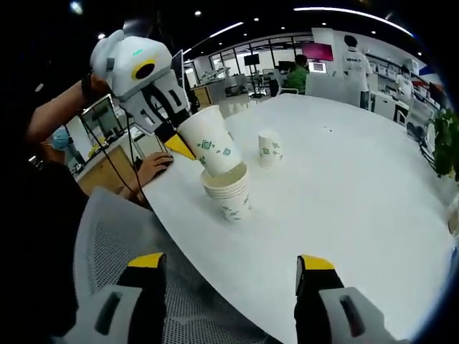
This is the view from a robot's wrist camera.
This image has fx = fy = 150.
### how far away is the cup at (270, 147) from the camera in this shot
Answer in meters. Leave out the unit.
0.334

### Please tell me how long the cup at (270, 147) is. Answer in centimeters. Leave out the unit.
9.2

